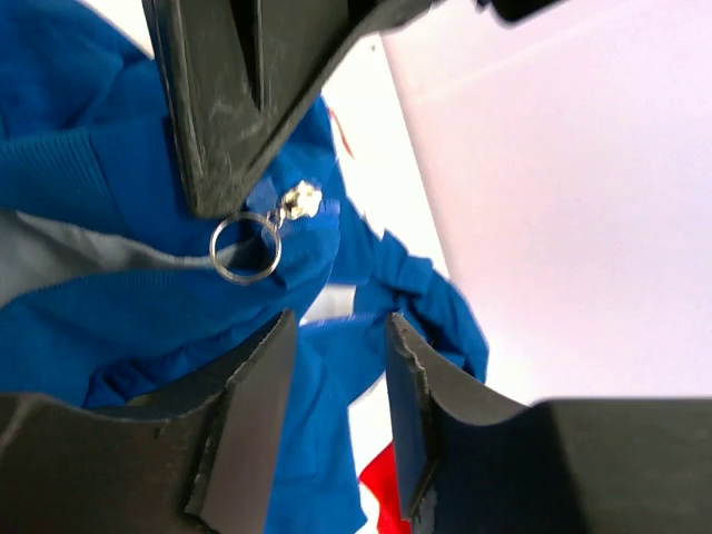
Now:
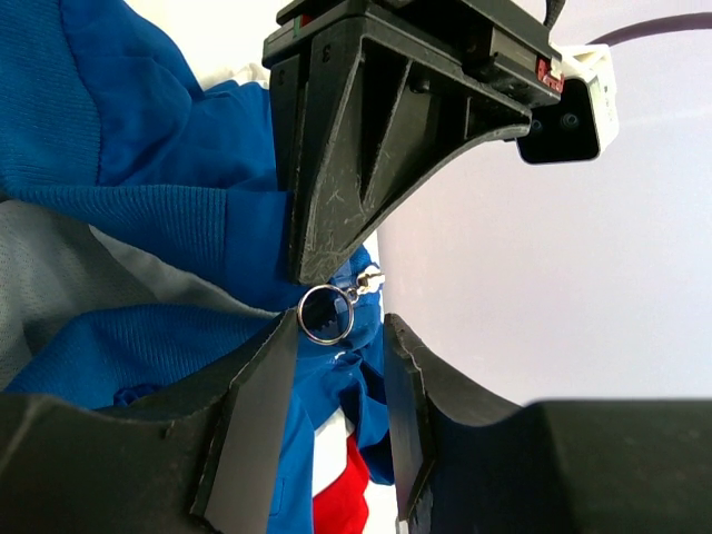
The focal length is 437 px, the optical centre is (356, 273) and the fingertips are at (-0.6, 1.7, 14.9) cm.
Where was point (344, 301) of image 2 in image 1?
[270, 231]
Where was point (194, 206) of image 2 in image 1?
[57, 155]
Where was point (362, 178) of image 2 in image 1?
[250, 78]
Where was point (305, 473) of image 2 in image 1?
[341, 433]
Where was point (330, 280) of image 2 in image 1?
[247, 208]
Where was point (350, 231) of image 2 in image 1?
[250, 146]
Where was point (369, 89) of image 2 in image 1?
out of view
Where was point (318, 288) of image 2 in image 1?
[235, 220]
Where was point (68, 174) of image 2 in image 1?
out of view
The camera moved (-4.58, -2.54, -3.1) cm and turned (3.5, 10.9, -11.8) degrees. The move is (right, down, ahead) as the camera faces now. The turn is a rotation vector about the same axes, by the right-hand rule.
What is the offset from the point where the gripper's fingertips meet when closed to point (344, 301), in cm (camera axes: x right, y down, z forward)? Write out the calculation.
Match in image 1: (270, 231)
Lens distortion: small
Without the rotation = (270, 231) rotated by (-3.5, -10.9, 11.8) degrees = (189, 230)
Parallax in x = 189 - 344 = -155 px
Pixels from centre = 189 - 356 = -167 px
Depth = (focal length * move right - pixels from centre * move ahead) / parallax = (437 * (-4.58) - (-167) * (-3.1)) / (-155) = (-2001.46 - 517.7) / (-155) = -2519.16 / (-155) = 16.3 cm
Right of the camera = (x - centre x) * depth / focal length = (344 - 356) * 16.3 / 437 = -0.4 cm
Down from the camera = (y - centre y) * depth / focal length = (301 - 273) * 16.3 / 437 = 1.0 cm
Offset = (right, down, depth) - fingertips = (-0.4, 1.0, 16.3) - (-0.6, 1.7, 14.9) = (0.2, -0.7, 1.4) cm
Between the fingers? maybe
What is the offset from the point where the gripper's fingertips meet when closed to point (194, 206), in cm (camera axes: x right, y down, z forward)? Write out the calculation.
Match in image 1: (57, 155)
Lens distortion: small
Without the rotation = (57, 155) rotated by (-3.5, -10.9, 11.8) degrees = (-41, 91)
Parallax in x = -41 - 194 = -235 px
Pixels from centre = -41 - 356 = -397 px
Depth = (focal length * move right - pixels from centre * move ahead) / parallax = (437 * (-4.58) - (-397) * (-3.1)) / (-235) = (-2001.46 - 1230.7) / (-235) = -3232.16 / (-235) = 13.8 cm
Right of the camera = (x - centre x) * depth / focal length = (194 - 356) * 13.8 / 437 = -5.1 cm
Down from the camera = (y - centre y) * depth / focal length = (206 - 273) * 13.8 / 437 = -2.1 cm
Offset = (right, down, depth) - fingertips = (-5.1, -2.1, 13.8) - (-0.6, 1.7, 14.9) = (-4.5, -3.8, -1.1) cm
Between the fingers? no
